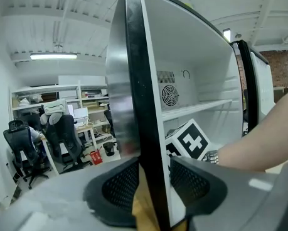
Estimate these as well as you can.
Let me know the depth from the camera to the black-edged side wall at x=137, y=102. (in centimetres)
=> Looks like 9.9 cm.
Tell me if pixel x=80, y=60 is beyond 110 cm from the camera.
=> yep
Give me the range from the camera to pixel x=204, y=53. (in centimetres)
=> Somewhere near 26.0 cm.
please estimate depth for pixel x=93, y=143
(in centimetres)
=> It's about 249.3 cm away.
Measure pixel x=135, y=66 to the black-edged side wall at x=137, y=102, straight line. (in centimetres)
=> I get 3.7 cm.
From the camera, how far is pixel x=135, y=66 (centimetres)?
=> Roughly 8.8 cm from the viewpoint.
